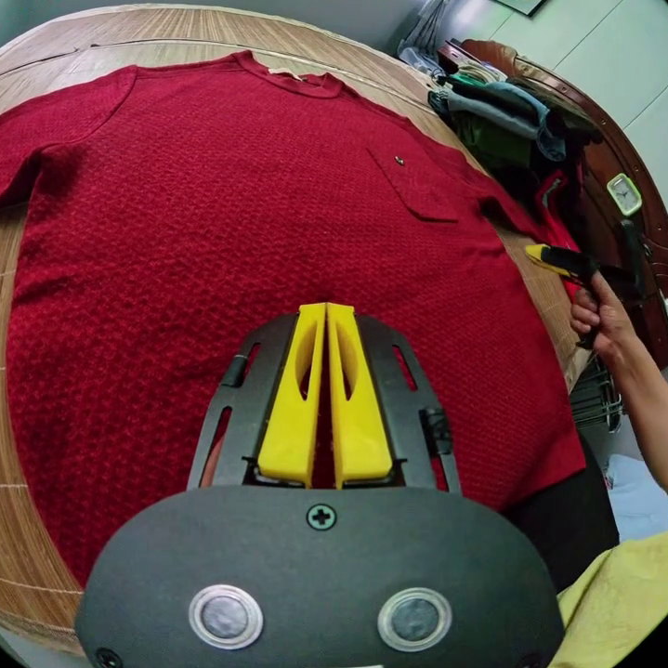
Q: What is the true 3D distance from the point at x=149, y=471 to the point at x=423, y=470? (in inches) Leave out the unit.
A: 4.9
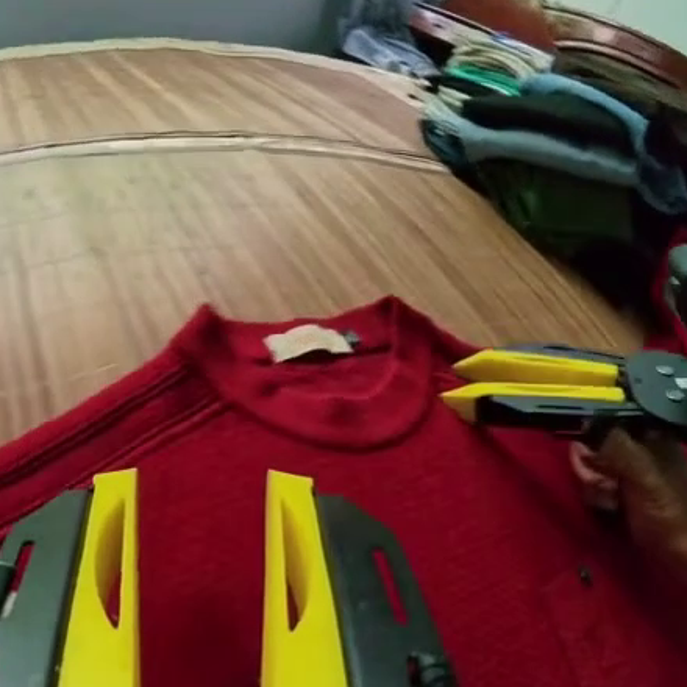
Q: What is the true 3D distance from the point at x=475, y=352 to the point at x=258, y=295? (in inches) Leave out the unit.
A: 7.0
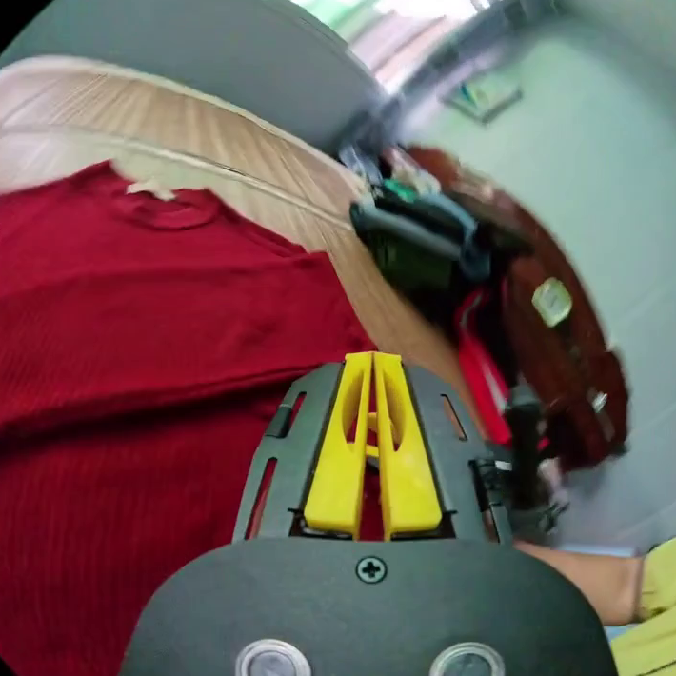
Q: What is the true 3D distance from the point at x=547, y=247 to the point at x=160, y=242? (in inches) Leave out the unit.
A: 55.7
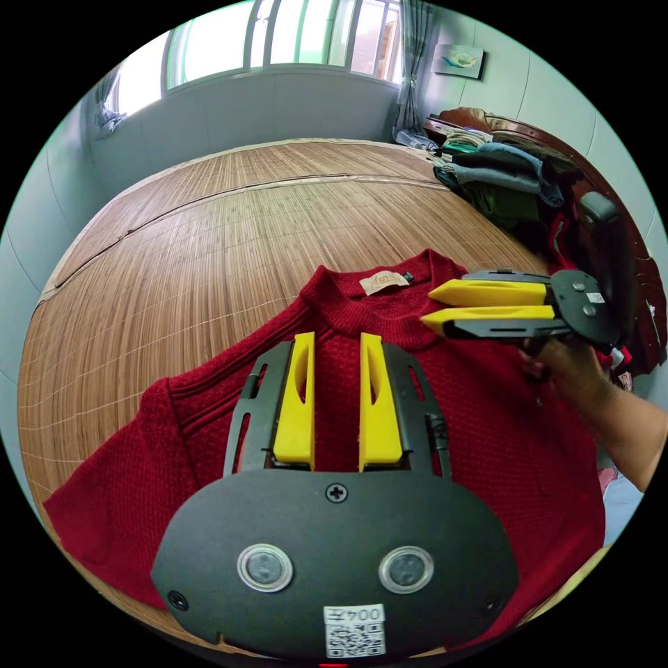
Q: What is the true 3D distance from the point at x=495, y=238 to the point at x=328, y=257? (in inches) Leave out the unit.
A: 17.8
